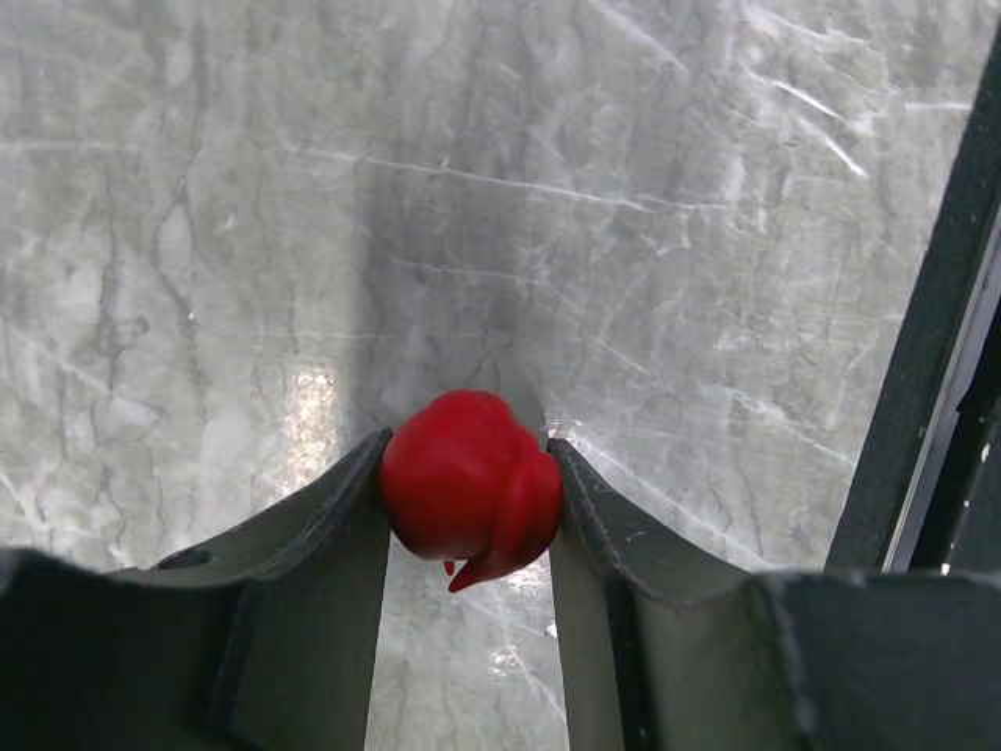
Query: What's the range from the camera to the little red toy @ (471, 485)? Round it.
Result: The camera is 5 inches from the little red toy @ (471, 485).
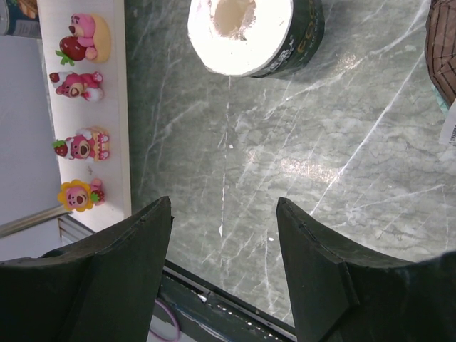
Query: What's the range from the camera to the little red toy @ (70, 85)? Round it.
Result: The camera is 15 inches from the little red toy @ (70, 85).
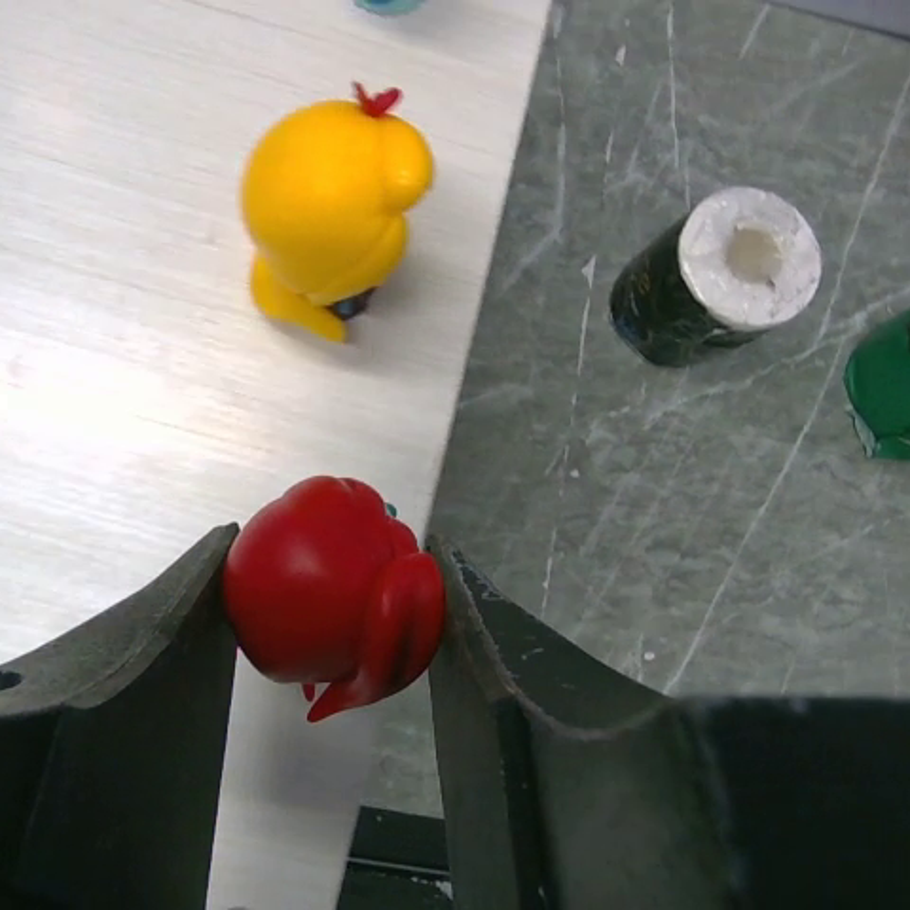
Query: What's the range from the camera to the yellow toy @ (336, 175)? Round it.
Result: The camera is 5 inches from the yellow toy @ (336, 175).
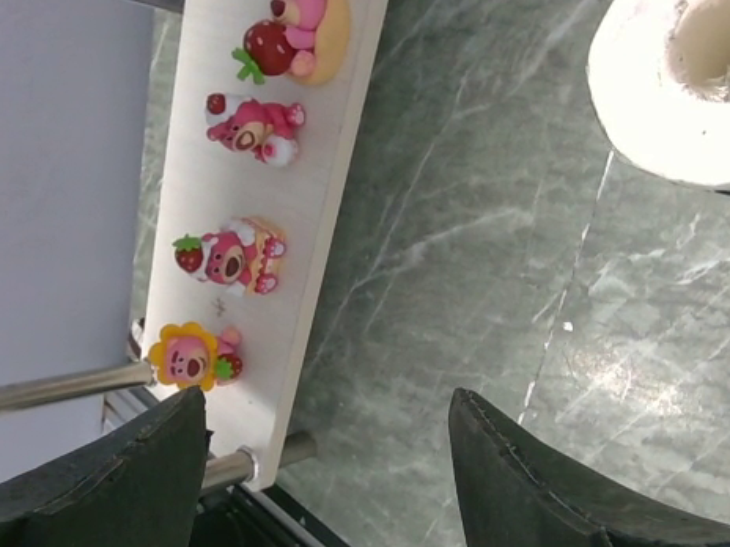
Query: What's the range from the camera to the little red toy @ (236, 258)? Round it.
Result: The camera is 17 inches from the little red toy @ (236, 258).
